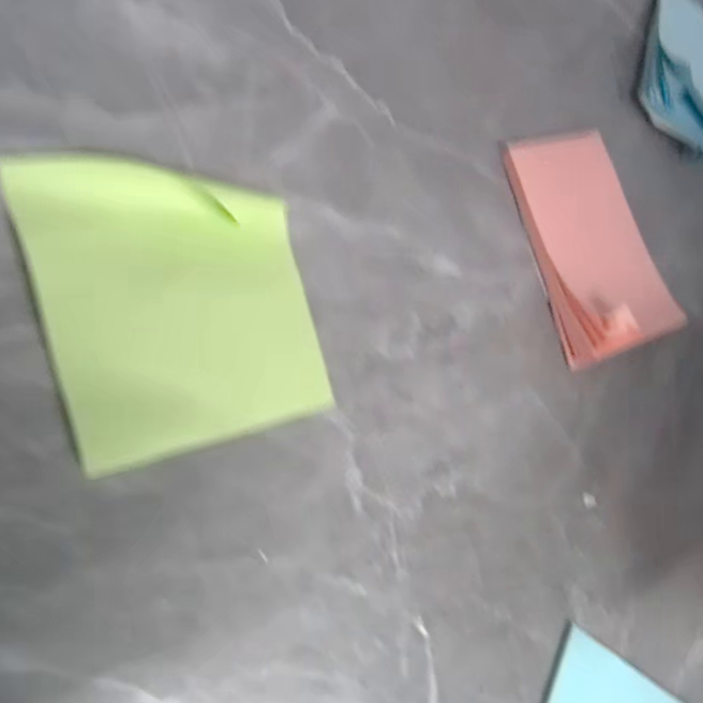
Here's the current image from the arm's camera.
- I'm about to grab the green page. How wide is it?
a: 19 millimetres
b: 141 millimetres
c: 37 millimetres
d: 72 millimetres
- d
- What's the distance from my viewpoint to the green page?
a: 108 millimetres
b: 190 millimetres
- b
